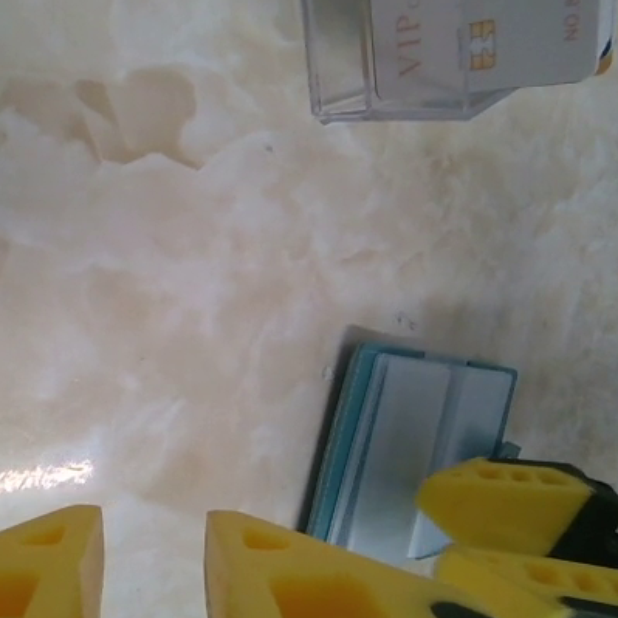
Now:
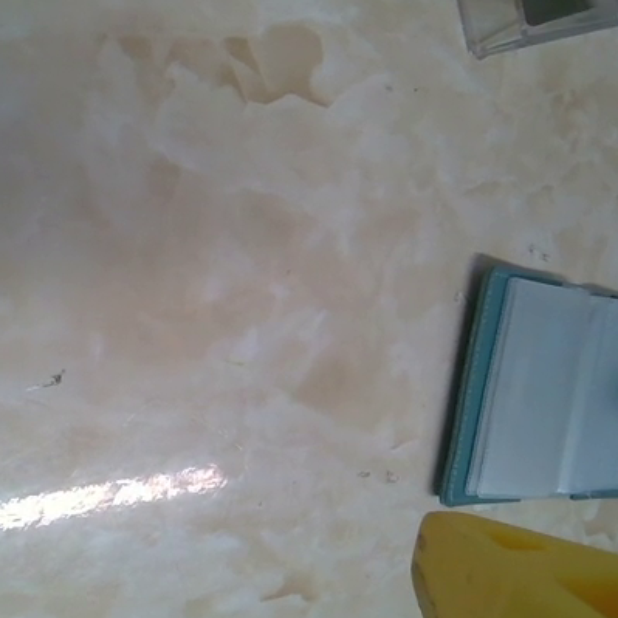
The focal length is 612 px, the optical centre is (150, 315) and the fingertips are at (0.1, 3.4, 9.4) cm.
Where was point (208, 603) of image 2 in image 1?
out of view
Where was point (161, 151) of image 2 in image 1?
out of view
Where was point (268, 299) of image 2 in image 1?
[116, 392]
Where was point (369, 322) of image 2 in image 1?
[230, 408]
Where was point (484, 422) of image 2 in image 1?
[342, 503]
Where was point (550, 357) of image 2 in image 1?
[409, 431]
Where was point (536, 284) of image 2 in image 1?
[401, 358]
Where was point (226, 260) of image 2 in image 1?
[66, 352]
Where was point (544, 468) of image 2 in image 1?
[397, 546]
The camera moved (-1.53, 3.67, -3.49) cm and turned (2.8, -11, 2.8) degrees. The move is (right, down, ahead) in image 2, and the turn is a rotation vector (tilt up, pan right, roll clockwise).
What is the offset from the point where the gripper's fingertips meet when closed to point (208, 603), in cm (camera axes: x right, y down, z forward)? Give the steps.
Match in image 1: out of view, so can't triangulate
Estimated depth: about 21.7 cm
Right of the camera = (x - centre x) * depth / focal length = (208 - 150) * 21.7 / 612 = 2.1 cm
Down from the camera = (y - centre y) * depth / focal length = (603 - 315) * 21.7 / 612 = 10.2 cm
From the fingertips = (right, down, depth) - fingertips = (2.1, 10.2, 21.7) - (0.1, 3.4, 9.4) = (2.0, 6.8, 12.3) cm
Between the fingers? no
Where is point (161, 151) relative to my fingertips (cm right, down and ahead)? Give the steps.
Match in image 1: out of view, so can't triangulate
Estimated depth: about 18.9 cm
Right of the camera = (x - centre x) * depth / focal length = (161 - 150) * 18.9 / 612 = 0.3 cm
Down from the camera = (y - centre y) * depth / focal length = (151 - 315) * 18.9 / 612 = -5.1 cm
From the fingertips = (right, down, depth) - fingertips = (0.3, -5.1, 18.9) - (0.1, 3.4, 9.4) = (0.2, -8.5, 9.5) cm
Between the fingers? no
